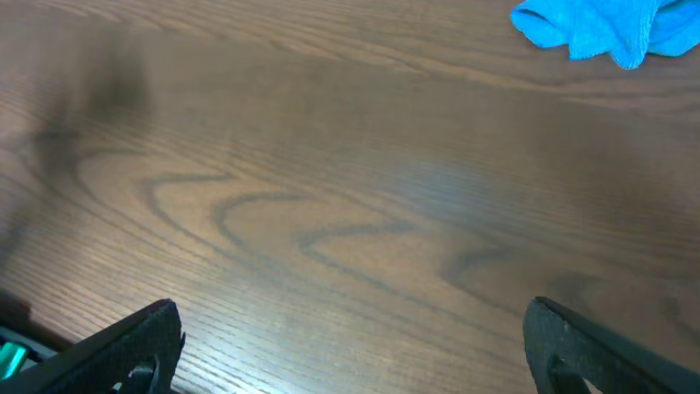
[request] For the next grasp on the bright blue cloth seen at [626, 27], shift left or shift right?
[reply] right
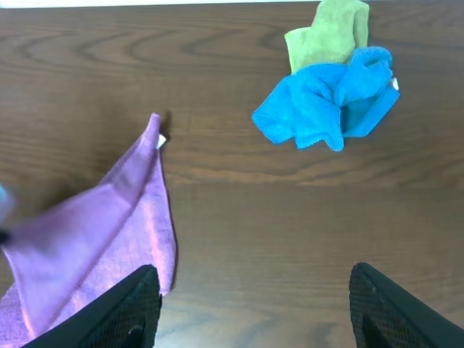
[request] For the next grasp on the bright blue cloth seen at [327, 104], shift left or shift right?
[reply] right
